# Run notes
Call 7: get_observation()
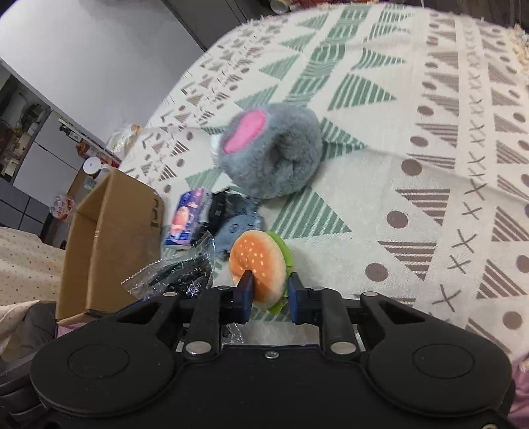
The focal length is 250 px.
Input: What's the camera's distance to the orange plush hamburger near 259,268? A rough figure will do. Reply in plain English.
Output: It's 14 cm away.
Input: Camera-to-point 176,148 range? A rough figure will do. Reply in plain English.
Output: That's 38 cm.
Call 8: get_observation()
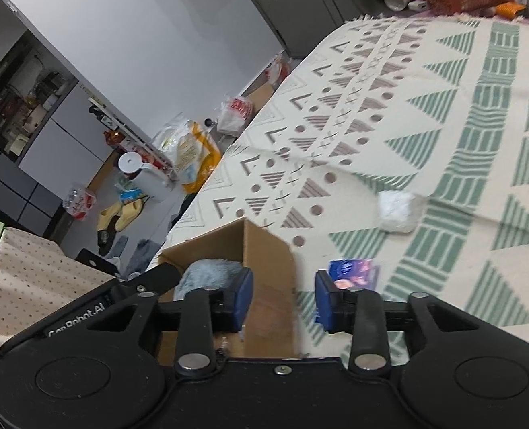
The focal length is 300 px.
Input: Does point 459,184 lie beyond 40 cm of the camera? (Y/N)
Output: N
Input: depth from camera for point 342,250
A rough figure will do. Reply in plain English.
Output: Estimated at 33 cm.
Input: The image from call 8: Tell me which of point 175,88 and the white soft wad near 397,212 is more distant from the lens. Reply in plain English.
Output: point 175,88
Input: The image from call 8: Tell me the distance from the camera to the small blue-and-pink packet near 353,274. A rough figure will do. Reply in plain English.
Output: Roughly 28 cm.
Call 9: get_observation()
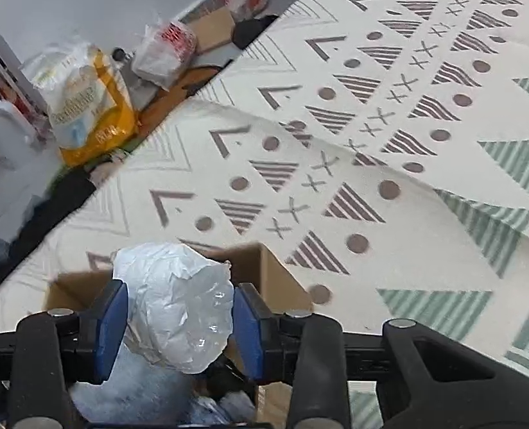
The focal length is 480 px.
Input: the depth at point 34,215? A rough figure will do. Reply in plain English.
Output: Its depth is about 98 cm.
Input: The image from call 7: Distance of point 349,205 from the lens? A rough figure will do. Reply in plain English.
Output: It's 20 cm away.
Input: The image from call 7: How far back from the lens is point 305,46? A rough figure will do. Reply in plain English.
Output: About 34 cm from the camera.
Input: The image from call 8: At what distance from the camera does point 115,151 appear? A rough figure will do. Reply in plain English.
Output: It's 219 cm away.
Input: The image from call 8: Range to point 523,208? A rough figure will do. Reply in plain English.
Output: Close to 21 cm.
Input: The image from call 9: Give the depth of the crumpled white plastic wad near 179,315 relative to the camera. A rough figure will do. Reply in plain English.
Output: 14 cm, roughly.
